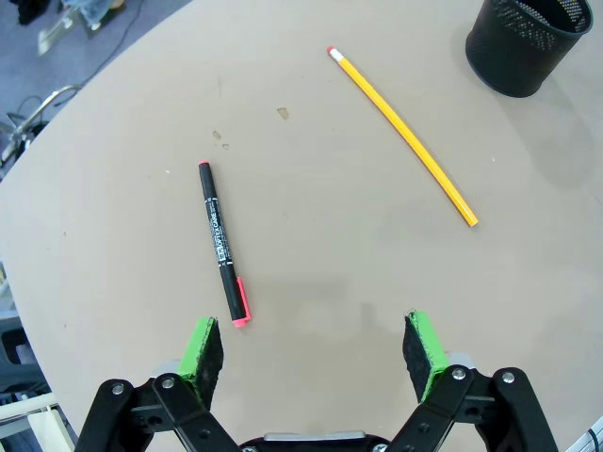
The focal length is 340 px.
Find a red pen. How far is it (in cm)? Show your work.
Location: (221, 247)
Edges: (201, 162), (243, 325)
Size in pixels = √((243 − 201)² + (325 − 162)²) = 168 px
Real size ≈ 13.2 cm
Distance = focal length × real size ÷ size in pixels = 340 × 13.2 ÷ 168 = 26.7 cm
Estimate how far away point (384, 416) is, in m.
0.229
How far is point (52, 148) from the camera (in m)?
0.308
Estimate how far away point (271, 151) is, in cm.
26.5
